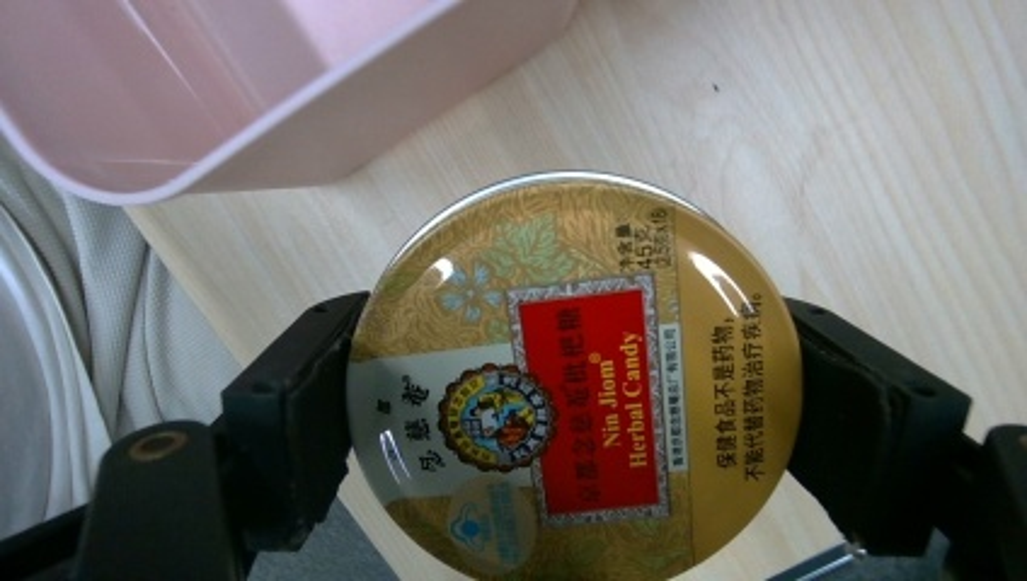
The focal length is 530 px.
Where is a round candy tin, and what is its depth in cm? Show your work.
Position in the image: (575, 374)
Endpoints: (350, 375), (800, 375)
Size in the image = 800 - 350 = 450 px
True size: about 5.9 cm
Depth = focal length * true size / size in the image = 530 * 5.9 / 450 = 6.9 cm
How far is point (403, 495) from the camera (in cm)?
7.2
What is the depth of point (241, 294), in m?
0.250
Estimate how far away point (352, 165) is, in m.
0.220
